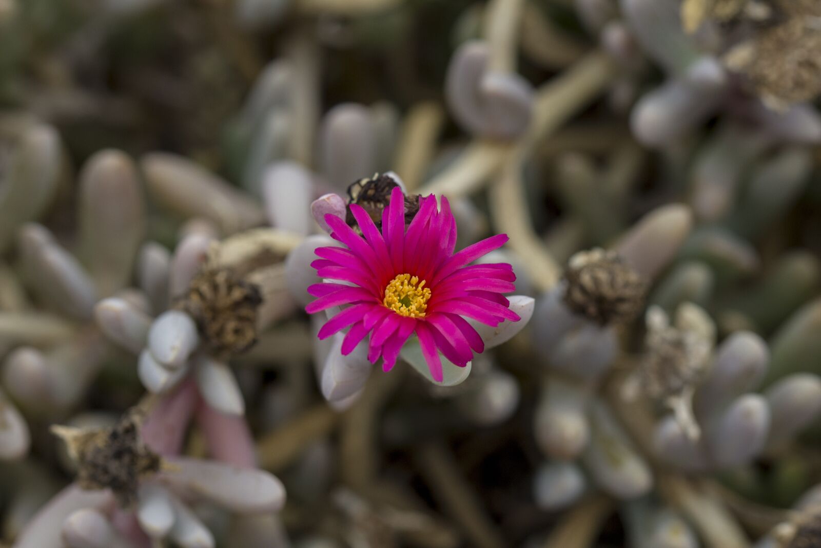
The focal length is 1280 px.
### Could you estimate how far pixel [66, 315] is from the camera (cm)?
The depth is 33.0 cm.

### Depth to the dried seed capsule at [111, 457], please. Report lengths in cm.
I'd estimate 27.0 cm.

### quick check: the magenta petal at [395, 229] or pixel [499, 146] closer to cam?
That would be the magenta petal at [395, 229].

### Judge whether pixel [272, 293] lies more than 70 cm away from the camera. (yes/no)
no

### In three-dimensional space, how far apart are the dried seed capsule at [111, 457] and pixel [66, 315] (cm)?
7.2 cm

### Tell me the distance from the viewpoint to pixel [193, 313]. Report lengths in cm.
That's 28.2 cm.

